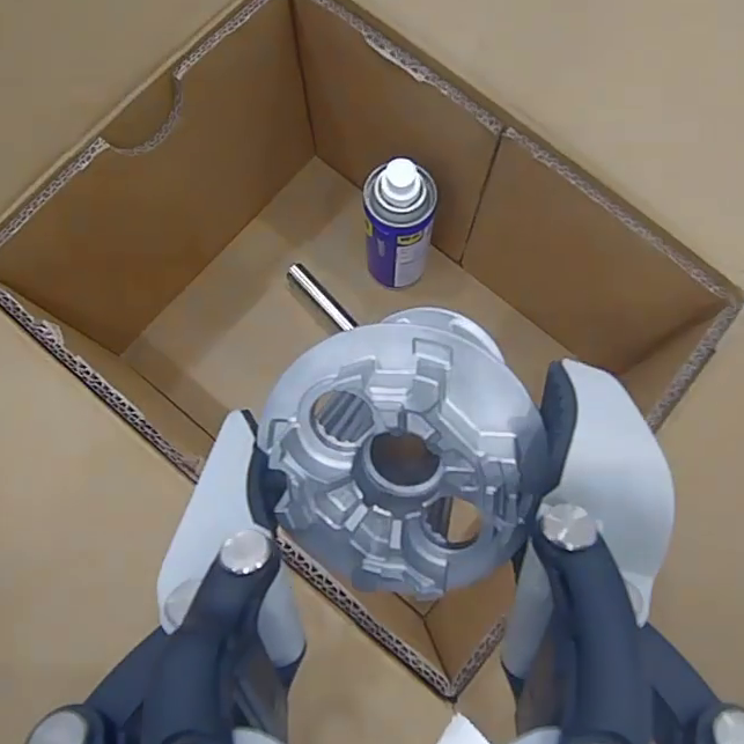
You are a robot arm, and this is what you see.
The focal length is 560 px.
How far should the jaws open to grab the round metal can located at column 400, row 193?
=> Just about 4.1 centimeters.
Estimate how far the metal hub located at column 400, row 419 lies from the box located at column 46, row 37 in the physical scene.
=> Best guess: 26.7 centimeters.
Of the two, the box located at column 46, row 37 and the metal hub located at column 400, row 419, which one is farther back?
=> I think the box.
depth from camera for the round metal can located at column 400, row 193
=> Approximately 32.2 centimeters.
